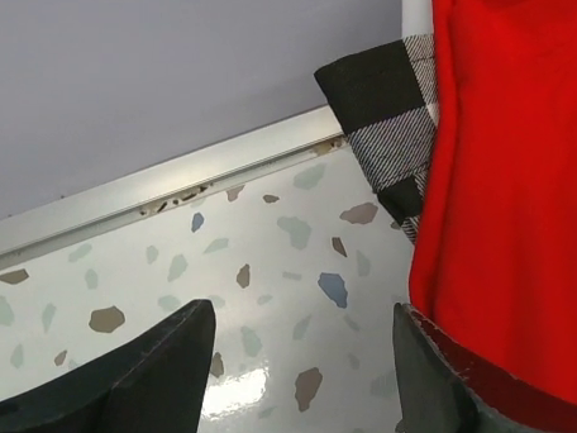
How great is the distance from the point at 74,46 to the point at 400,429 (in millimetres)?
231

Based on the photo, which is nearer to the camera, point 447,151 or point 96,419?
point 96,419

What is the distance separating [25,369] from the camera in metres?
0.268

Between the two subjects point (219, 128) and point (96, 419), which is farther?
point (219, 128)

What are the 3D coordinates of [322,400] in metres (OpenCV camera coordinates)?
(0.017, 0.095, 0.250)

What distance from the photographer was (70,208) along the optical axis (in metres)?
0.296

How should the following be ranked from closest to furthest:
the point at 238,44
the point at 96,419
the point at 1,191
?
1. the point at 96,419
2. the point at 238,44
3. the point at 1,191

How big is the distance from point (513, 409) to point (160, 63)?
0.679 feet

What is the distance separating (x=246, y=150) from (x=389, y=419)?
16.8 centimetres

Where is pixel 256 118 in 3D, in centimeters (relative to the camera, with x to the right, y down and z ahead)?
(-1.8, -5.7, 29.2)

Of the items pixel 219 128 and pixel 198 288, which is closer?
pixel 198 288

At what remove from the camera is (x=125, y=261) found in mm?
277

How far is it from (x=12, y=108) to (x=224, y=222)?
0.367 feet

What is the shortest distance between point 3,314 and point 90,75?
14.4 cm

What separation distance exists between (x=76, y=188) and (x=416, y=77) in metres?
0.220

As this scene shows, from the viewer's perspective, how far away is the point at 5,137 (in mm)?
241

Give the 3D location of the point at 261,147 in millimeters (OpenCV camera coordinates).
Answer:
(-15, -40, 292)

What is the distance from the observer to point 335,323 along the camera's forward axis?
258mm

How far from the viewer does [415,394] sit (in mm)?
105

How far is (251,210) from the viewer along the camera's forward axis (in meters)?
0.277

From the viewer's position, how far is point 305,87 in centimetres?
28.0

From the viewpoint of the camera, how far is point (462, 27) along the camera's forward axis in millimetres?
175

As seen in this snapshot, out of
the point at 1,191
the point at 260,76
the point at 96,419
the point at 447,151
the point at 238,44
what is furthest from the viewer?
the point at 1,191
